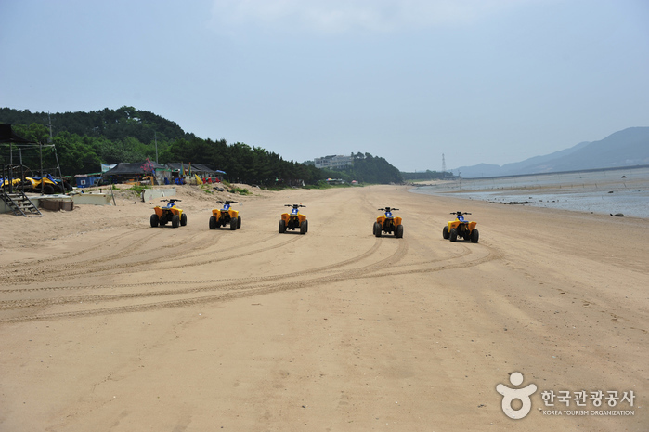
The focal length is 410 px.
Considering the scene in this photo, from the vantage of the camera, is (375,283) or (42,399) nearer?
(42,399)

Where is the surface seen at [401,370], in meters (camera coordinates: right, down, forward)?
(0.77, 1.54, 4.06)

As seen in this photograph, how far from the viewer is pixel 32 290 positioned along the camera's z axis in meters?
6.57

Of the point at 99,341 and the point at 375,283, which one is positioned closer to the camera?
the point at 99,341

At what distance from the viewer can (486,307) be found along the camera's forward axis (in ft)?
20.3

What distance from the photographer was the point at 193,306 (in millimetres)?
5953

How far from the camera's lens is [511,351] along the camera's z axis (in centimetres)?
457

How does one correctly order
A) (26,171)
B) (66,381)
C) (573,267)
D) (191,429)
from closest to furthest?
(191,429) → (66,381) → (573,267) → (26,171)

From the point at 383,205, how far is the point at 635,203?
756 inches

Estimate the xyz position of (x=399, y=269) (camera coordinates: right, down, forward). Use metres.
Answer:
(1.65, 1.18, 8.88)

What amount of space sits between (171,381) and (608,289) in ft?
24.7

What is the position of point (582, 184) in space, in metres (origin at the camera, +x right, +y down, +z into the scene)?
(47.26, -5.78, 74.31)

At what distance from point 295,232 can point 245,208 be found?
13.6 meters

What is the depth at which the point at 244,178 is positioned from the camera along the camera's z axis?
6862 centimetres

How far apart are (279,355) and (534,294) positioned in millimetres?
4927

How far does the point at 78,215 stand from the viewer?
17.1 meters

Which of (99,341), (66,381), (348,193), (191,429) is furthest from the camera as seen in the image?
(348,193)

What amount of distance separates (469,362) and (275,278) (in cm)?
436

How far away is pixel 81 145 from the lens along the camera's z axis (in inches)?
2406

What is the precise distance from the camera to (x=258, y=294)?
664 cm

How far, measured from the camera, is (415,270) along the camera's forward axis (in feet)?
29.0

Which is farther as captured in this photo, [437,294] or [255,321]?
[437,294]

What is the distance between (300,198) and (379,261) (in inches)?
1439
